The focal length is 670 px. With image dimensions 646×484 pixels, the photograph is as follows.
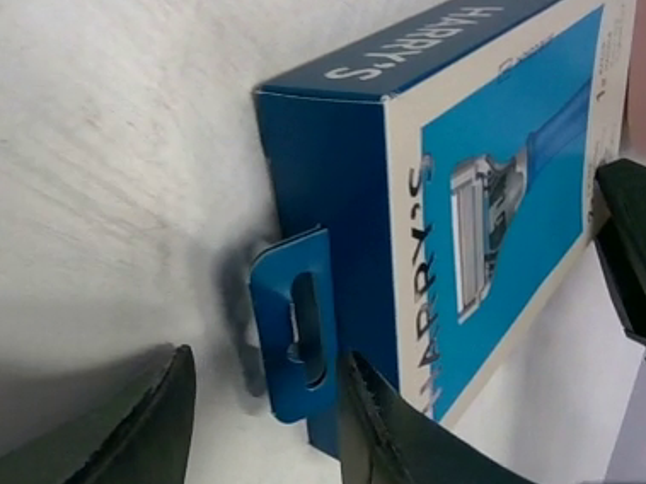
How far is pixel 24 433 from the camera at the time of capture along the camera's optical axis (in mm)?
119

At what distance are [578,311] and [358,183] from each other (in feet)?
1.134

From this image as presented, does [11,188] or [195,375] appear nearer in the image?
[11,188]

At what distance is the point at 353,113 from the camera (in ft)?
0.459

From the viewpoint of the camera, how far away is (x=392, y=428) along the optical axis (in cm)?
9.5

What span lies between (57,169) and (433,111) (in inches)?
3.27

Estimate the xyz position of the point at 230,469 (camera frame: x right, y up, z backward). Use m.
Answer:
(-0.024, -0.060, -0.173)

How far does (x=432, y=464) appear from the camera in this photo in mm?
83

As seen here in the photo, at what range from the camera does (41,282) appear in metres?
0.117

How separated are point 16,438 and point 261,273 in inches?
2.32

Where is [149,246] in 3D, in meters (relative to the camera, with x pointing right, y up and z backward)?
(-0.036, -0.001, -0.136)

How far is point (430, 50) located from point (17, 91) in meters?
0.098

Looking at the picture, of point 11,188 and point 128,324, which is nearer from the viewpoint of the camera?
point 11,188

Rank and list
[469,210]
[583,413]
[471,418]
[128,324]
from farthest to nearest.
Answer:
[583,413] → [471,418] → [469,210] → [128,324]

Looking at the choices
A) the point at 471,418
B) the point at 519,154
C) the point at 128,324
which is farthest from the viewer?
the point at 471,418

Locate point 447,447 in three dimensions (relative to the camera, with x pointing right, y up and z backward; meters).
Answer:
(0.017, -0.028, -0.090)

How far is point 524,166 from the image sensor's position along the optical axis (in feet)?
0.695

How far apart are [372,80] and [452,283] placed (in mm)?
64

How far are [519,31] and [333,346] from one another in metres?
0.098

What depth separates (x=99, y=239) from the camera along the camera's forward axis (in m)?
0.126

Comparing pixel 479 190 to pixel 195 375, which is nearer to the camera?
pixel 195 375

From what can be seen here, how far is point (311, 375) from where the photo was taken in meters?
0.166

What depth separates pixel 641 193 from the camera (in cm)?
28.1
